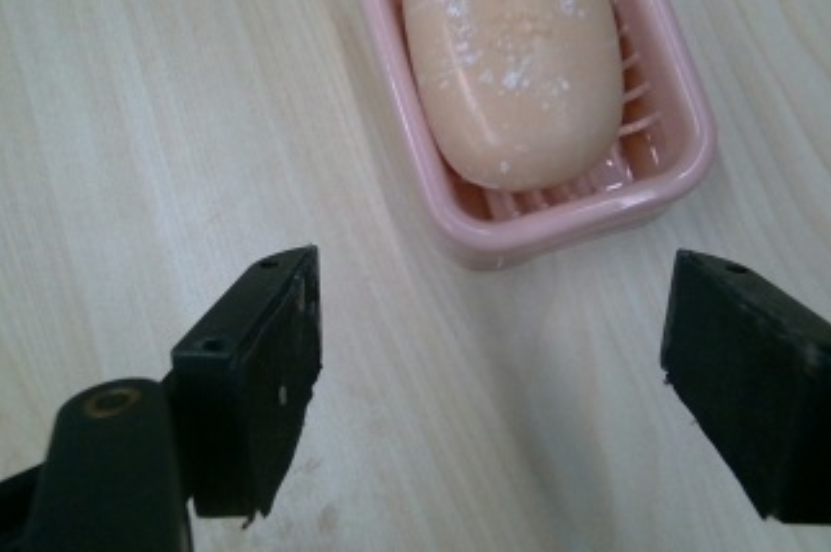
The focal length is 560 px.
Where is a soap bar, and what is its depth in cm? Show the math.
Location: (509, 14)
Endpoints: (414, 66), (617, 49)
Apparent span = √((617 - 414)² + (66 - 49)²) = 204 px
Real span ≈ 5.6 cm
Distance from the camera = focal length · real span / apparent span = 560 · 5.6 / 204 = 15.4 cm
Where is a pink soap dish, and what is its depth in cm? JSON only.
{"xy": [496, 225], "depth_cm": 15.4}
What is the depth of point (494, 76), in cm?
14.8
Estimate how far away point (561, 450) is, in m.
0.176
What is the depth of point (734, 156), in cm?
18.8
